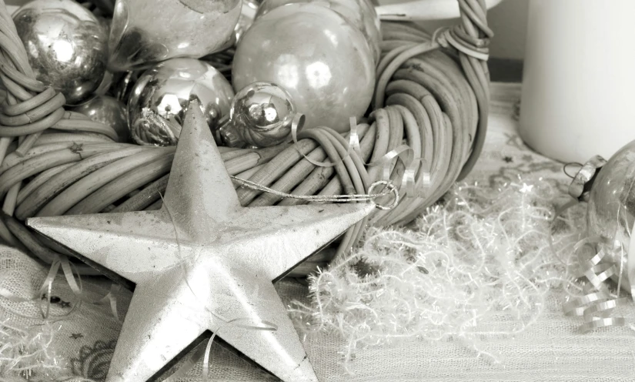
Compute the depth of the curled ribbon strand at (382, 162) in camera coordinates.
roughly 0.531m
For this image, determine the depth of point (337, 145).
roughly 0.526m
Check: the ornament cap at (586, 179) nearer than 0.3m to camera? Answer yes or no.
no
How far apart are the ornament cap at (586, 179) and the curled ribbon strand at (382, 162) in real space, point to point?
roughly 0.117m
